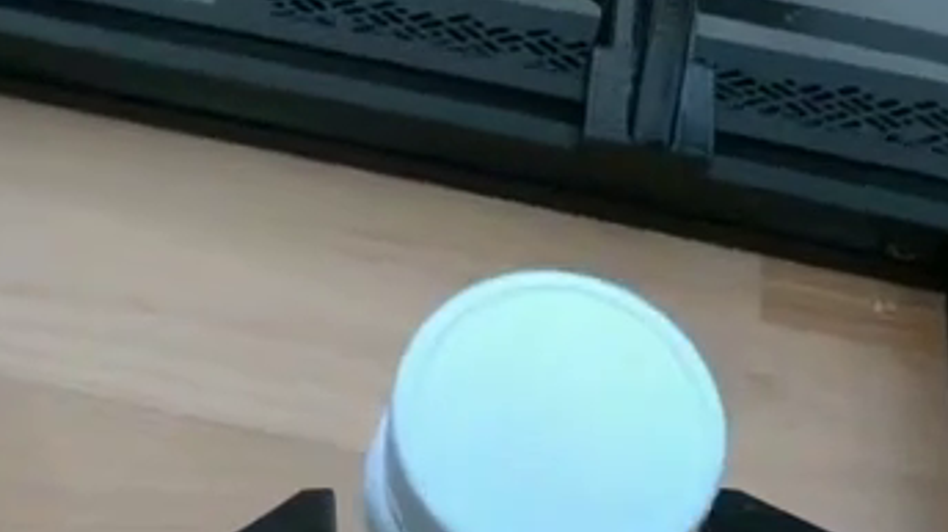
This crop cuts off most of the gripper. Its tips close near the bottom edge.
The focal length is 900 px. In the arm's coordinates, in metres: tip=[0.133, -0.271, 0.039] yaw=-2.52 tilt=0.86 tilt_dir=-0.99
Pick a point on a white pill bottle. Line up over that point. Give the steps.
White pill bottle: at (544, 467)
Going straight down, the gripper lands at: (513, 522)
Gap right in the picture ≈ 0.000 m
Gap up in the picture ≈ 0.000 m
Picture right, in the arm's axes = (cos(yaw), sin(yaw)) = (cos(-2.52), sin(-2.52)) = (-0.813, -0.582)
Picture up, in the arm's axes = (-sin(yaw), cos(yaw)) = (0.582, -0.813)
Move = gap right × picture right + gap up × picture up = 0.000 × (-0.813, -0.582) + 0.000 × (0.582, -0.813) = (0.000, 0.000) m
Goal = tip + move = (0.133, -0.271) + (0.000, 0.000) = (0.133, -0.271) m
Length of the move = √(0.000² + 0.000²) = 0.000 m
Lined up already (within 0.02 m)? 0.000 < 0.02, so yes
